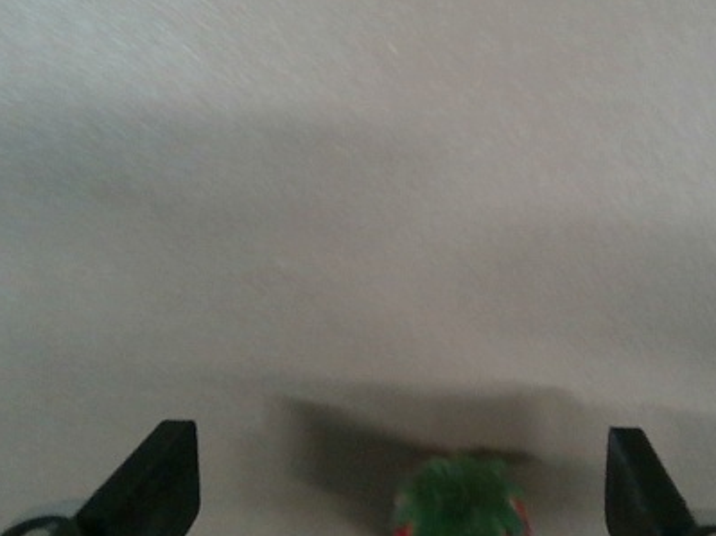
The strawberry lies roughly 21 mm from the fingertips.
